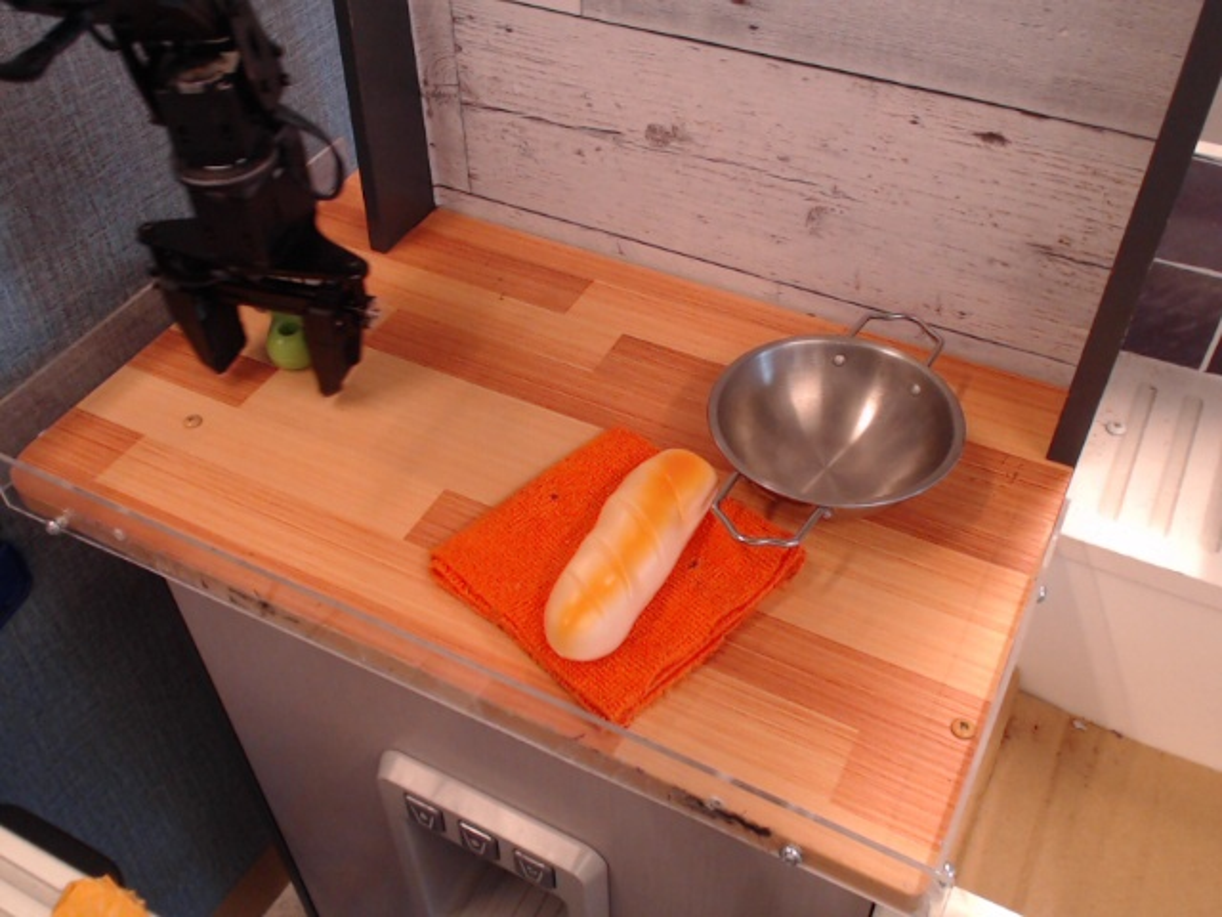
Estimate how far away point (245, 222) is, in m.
0.449
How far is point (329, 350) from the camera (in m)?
0.483
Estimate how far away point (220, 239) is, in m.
0.459
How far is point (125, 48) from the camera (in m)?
0.398
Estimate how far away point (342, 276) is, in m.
0.462
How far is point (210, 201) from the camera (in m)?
0.446
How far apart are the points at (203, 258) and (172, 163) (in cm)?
4.6
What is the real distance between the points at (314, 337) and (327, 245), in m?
0.038
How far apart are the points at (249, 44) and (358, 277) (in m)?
0.097
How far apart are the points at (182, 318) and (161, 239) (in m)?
0.035
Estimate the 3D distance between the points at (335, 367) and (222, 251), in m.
0.065
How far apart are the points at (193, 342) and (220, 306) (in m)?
0.020
